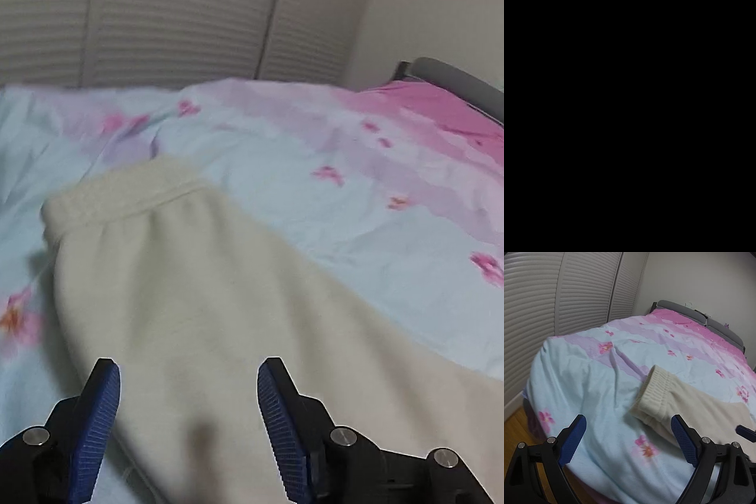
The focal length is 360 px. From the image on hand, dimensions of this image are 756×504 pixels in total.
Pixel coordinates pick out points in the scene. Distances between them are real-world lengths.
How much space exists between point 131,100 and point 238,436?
54.3cm

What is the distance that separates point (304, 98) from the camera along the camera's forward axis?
815 mm

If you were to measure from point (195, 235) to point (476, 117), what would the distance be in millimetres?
1607

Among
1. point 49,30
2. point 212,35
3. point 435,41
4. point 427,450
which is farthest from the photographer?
point 435,41

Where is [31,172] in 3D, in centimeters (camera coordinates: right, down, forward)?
(-22.1, -8.5, 31.5)

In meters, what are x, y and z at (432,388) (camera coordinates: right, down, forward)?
(0.132, 0.092, 0.222)

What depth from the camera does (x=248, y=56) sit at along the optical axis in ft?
5.00

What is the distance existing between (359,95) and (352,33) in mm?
1297

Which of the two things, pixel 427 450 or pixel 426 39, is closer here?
pixel 427 450

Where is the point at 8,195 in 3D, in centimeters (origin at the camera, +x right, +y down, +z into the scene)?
(-24.7, -6.3, 31.0)

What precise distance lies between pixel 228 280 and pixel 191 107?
1.723 ft

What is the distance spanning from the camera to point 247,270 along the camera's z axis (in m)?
0.25

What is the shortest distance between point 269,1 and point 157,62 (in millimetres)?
679

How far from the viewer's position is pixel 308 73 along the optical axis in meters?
1.95

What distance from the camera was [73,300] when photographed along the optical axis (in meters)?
0.17

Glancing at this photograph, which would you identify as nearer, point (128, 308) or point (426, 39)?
point (128, 308)

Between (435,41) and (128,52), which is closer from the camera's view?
(128,52)

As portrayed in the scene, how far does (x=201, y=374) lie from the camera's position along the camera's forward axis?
174 mm

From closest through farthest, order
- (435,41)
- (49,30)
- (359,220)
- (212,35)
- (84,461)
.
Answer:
(84,461) < (359,220) < (49,30) < (212,35) < (435,41)

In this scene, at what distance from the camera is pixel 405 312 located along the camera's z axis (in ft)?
1.02

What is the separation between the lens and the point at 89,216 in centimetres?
22.2

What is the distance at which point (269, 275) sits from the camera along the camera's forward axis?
25.8 cm

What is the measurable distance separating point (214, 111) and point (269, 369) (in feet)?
2.04
